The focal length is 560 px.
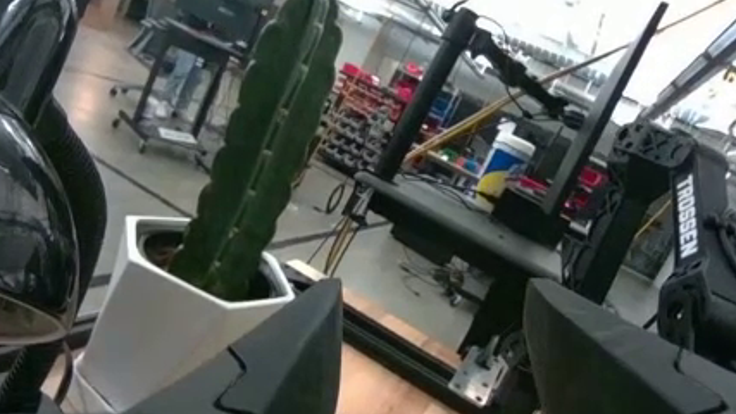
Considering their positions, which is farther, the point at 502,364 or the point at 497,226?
the point at 497,226

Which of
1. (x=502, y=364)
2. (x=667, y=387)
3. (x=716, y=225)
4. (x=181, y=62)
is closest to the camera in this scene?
(x=667, y=387)

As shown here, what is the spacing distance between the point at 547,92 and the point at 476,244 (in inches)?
16.76

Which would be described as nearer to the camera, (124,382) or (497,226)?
(124,382)

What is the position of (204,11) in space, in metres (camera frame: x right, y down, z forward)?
(-1.007, -1.208, 3.472)

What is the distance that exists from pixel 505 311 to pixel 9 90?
0.879 meters

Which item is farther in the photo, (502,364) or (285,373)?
(502,364)

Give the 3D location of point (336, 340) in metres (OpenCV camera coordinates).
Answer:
(-0.005, 0.022, 0.094)

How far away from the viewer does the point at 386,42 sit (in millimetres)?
4501

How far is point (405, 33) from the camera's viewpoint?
175.79 inches

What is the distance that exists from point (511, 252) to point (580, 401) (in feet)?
3.137

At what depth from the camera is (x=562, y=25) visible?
3.910 meters

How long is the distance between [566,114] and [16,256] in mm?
1235

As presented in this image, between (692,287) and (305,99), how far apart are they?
0.360m

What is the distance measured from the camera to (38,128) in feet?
0.797

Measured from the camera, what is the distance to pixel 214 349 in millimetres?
401

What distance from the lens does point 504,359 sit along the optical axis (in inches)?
27.15

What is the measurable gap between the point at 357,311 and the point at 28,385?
479 millimetres

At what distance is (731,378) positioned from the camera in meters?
0.065

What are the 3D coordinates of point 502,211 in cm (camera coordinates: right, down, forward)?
(31.5, 1.0, 129.6)

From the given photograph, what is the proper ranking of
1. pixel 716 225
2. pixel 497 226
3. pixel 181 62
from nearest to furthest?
pixel 716 225 < pixel 497 226 < pixel 181 62

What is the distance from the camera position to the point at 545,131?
146.2cm

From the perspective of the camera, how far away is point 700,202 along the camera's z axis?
519 mm
